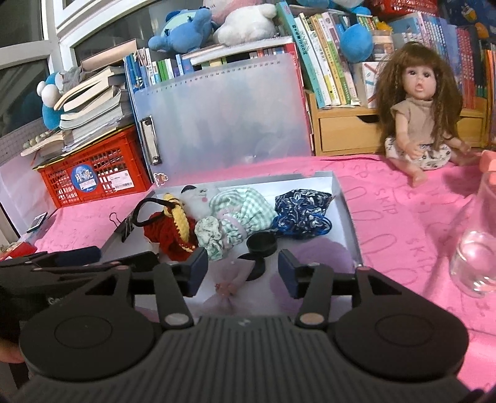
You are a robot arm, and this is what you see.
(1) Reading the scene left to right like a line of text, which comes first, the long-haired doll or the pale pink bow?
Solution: the pale pink bow
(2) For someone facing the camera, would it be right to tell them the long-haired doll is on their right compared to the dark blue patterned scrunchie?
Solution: no
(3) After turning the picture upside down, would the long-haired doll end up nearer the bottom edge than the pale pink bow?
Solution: yes
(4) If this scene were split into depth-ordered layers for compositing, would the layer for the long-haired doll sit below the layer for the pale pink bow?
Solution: yes
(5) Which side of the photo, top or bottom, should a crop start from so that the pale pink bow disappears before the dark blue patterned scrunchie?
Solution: bottom
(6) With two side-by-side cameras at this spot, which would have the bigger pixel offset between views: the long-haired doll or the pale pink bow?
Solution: the pale pink bow
